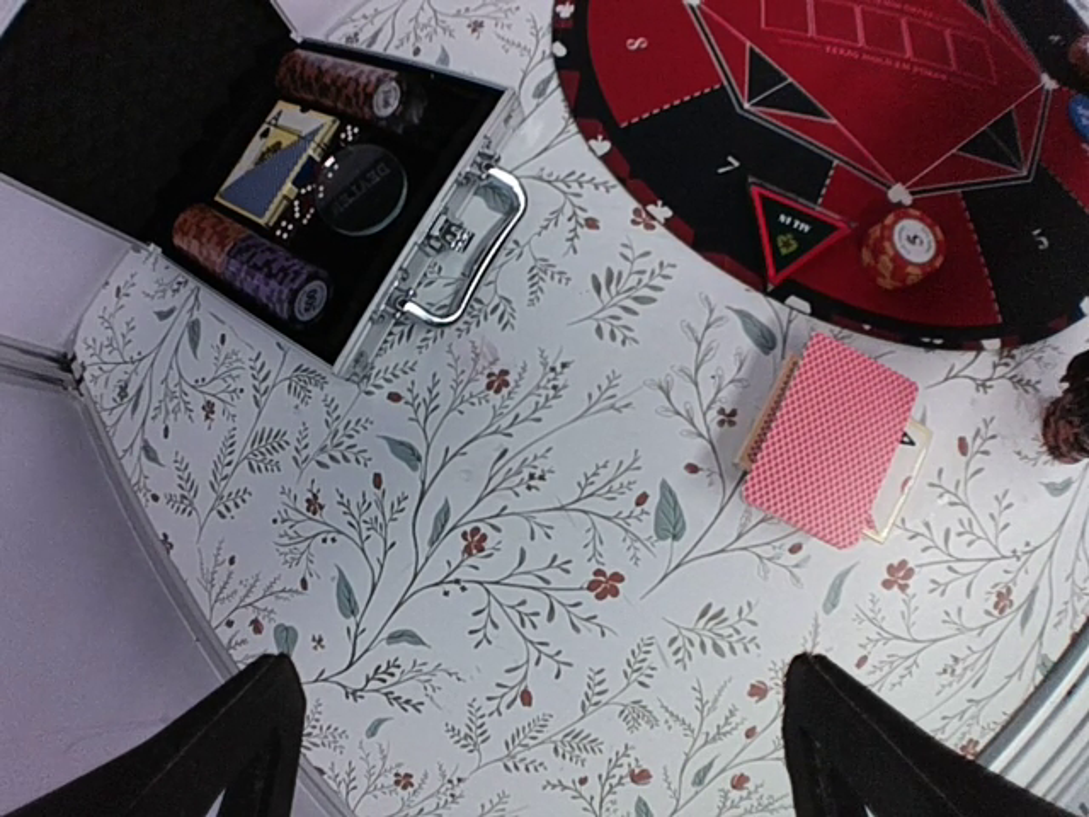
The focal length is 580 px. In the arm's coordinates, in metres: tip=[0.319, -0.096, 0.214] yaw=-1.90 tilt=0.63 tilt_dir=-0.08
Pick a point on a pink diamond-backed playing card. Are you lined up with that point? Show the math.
Pink diamond-backed playing card: pixel (822, 463)
Where the gripper would land, going straight down: (614, 562)
Gap right in the image: about 0.102 m
Gap up in the image: about 0.047 m
Image right, in the arm's axes = (cos(yaw), sin(yaw)) = (cos(-1.90), sin(-1.90)) = (-0.323, -0.946)
Image up, in the arm's axes = (-sin(yaw), cos(yaw)) = (0.946, -0.323)
Move = gap right * image right + gap up * image up = 0.102 * (-0.323, -0.946) + 0.047 * (0.946, -0.323) = (0.012, -0.112) m
Goal = tip + move = (0.319, -0.096) + (0.012, -0.112) = (0.331, -0.208) m
Length of the move = sqrt(0.012^2 + (-0.112)^2) = 0.113 m
Lined up (within 0.02 m)? 0.113 >= 0.02, so no
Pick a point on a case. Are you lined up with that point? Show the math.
Case: pixel (133, 101)
Where the gripper would land, going straight down: (614, 562)
Gap right in the image: about -0.282 m
Gap up in the image: about 0.272 m
Image right, in the arm's axes = (cos(yaw), sin(yaw)) = (cos(-1.90), sin(-1.90)) = (-0.323, -0.946)
Image up, in the arm's axes = (-sin(yaw), cos(yaw)) = (0.946, -0.323)
Move = gap right * image right + gap up * image up = -0.282 * (-0.323, -0.946) + 0.272 * (0.946, -0.323) = (0.348, 0.179) m
Goal = tip + move = (0.319, -0.096) + (0.348, 0.179) = (0.667, 0.083) m
Length of the move = sqrt(0.348^2 + 0.179^2) = 0.391 m
Lined up (within 0.02 m)? 0.391 >= 0.02, so no
